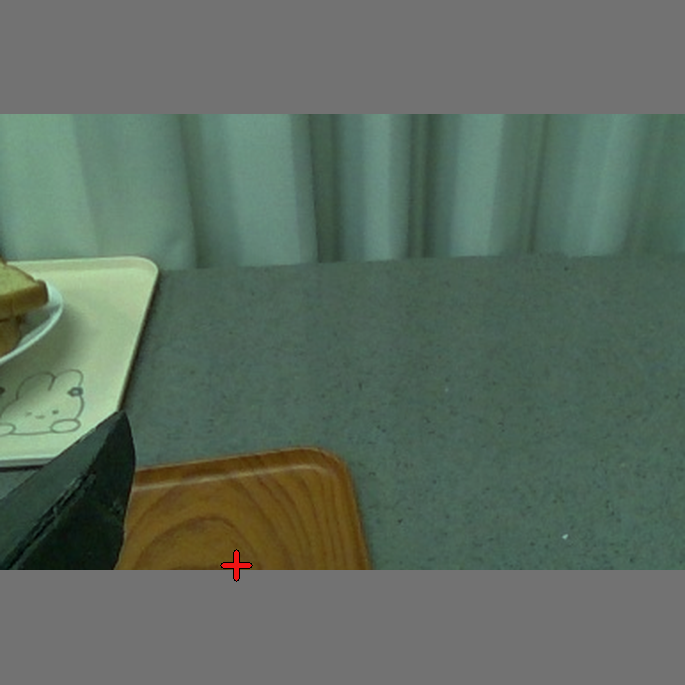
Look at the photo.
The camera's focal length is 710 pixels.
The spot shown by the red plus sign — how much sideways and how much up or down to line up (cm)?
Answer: 7.5 to the left, then 28.0 down
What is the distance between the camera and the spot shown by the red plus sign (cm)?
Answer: 40.5
